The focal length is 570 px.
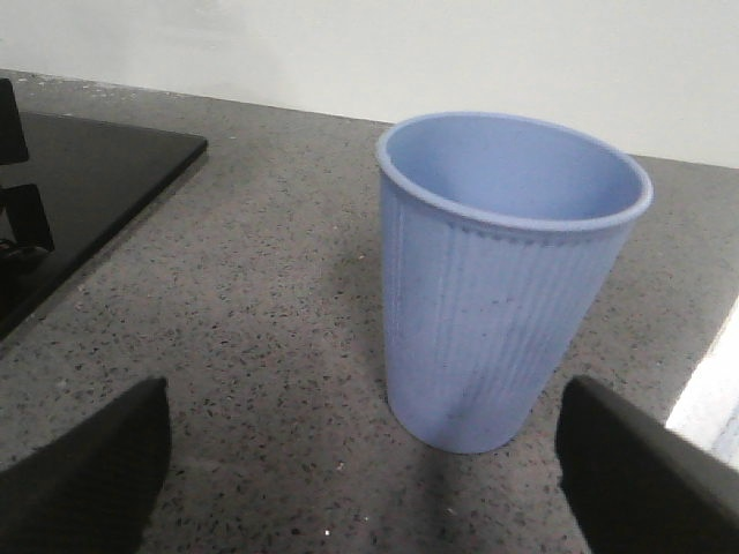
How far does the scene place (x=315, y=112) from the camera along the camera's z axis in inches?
19.40

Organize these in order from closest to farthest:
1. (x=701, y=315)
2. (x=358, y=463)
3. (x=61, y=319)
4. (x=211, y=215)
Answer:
(x=358, y=463)
(x=61, y=319)
(x=701, y=315)
(x=211, y=215)

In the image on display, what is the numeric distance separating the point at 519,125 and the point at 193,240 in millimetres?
190

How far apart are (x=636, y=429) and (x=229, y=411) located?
16.2 cm

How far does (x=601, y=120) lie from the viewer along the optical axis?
46.2cm

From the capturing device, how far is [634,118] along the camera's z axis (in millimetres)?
458

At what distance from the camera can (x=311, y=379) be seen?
0.23 m

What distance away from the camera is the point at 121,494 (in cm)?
9.2

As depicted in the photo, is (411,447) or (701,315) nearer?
(411,447)

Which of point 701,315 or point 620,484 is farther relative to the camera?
point 701,315

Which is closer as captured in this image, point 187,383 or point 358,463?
point 358,463

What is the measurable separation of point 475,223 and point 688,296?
226mm

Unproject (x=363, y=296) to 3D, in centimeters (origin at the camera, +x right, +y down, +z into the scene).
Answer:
(-0.1, 1.6, 28.6)

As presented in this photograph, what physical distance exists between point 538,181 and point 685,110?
32.2 centimetres

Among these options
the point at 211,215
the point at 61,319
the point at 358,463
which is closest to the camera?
the point at 358,463

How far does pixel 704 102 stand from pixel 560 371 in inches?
12.34

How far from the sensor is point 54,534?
0.07 m

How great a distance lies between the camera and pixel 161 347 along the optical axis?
0.799ft

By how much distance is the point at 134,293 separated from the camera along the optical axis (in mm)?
272

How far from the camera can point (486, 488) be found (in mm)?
200

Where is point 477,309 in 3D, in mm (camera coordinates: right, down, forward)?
(32, 13, 161)

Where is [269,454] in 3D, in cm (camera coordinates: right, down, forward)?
(-3.4, 6.8, 20.4)

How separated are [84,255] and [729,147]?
18.55 inches
